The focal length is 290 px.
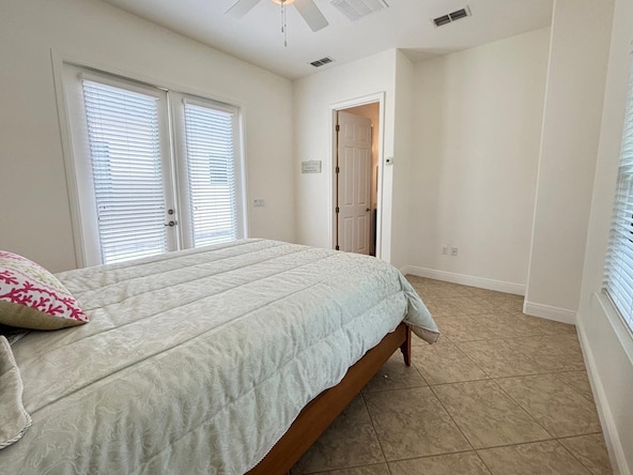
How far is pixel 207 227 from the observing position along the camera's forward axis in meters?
3.49

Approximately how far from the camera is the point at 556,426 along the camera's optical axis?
4.80ft

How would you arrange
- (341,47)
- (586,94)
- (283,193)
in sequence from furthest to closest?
(283,193)
(341,47)
(586,94)

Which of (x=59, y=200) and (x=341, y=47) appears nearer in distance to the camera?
(x=59, y=200)

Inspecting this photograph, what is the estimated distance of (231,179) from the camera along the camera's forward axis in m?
3.69

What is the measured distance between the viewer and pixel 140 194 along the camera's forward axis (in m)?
2.90

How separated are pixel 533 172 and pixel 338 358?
10.3 feet

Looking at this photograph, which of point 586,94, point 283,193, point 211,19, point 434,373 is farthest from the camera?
point 283,193

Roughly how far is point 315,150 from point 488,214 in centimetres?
238

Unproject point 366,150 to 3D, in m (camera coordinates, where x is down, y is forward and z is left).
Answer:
(-1.39, 4.62, -0.80)

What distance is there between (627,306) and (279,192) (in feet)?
12.0

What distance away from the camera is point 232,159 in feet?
12.1

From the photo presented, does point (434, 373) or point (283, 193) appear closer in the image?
point (434, 373)

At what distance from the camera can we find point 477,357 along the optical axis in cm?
207

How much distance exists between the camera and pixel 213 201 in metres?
3.52

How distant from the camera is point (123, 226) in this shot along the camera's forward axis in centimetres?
281

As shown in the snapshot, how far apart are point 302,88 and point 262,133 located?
3.10ft

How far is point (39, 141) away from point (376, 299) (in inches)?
108

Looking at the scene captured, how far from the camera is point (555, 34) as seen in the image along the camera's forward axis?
93.4 inches

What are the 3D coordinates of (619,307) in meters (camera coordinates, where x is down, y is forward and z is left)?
(0.37, 1.48, -1.59)

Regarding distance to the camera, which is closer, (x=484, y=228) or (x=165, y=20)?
(x=165, y=20)

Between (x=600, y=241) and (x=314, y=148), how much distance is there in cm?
325

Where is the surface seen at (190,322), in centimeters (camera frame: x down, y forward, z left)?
(30, 103, 44)
